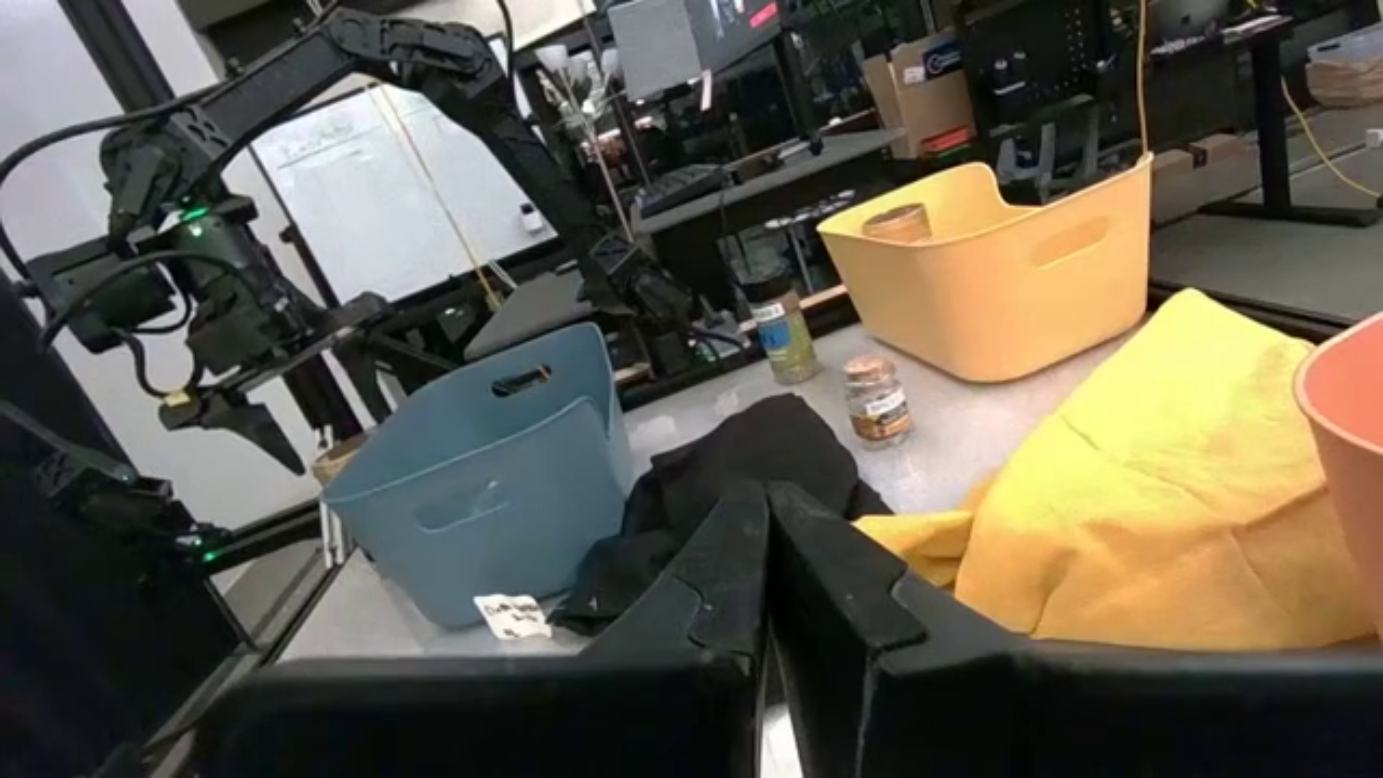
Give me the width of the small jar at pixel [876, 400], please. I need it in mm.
40

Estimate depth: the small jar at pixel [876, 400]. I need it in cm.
49.2

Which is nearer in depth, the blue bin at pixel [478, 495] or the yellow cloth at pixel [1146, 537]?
yellow cloth

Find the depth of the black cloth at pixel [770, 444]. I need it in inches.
17.9

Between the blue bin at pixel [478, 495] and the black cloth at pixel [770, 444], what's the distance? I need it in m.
0.198

